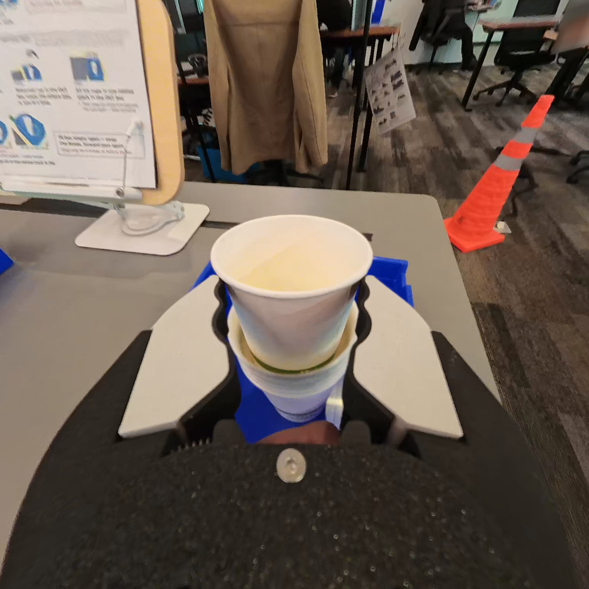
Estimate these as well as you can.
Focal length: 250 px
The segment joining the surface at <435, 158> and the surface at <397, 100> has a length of 0.785 m.
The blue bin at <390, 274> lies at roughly 0.275 m from the camera.
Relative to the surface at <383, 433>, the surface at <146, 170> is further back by 0.260 m.
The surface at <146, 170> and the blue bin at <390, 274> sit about 0.339 m from each other.
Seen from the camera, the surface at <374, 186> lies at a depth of 1.997 m.
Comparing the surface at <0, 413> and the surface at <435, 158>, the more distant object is the surface at <435, 158>.
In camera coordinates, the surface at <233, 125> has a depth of 1.319 m.
